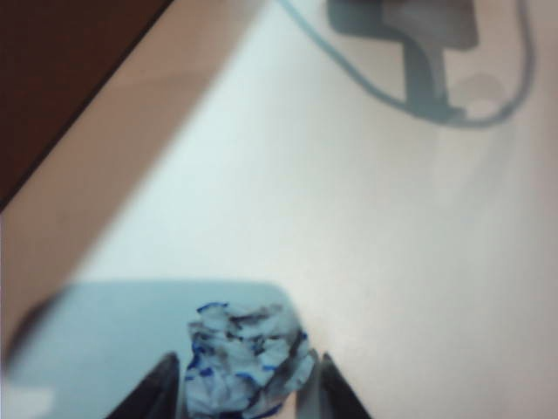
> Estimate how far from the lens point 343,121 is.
Point 343,121 has a depth from the camera of 14.2 centimeters.
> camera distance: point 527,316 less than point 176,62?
yes
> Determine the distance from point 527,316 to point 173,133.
The distance of point 527,316 from point 173,133 is about 13.0 centimeters.
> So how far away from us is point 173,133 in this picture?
In camera coordinates, point 173,133 has a depth of 13.6 centimeters.
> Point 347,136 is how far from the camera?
Relative to the camera, point 347,136 sits at a depth of 14.0 centimeters.
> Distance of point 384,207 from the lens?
In this image, the depth of point 384,207 is roughly 13.3 centimeters.
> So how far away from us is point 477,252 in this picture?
The range from the camera to point 477,252 is 13.0 centimeters.
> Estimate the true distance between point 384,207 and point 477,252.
Taking depth into account, point 384,207 and point 477,252 are 3.3 centimeters apart.
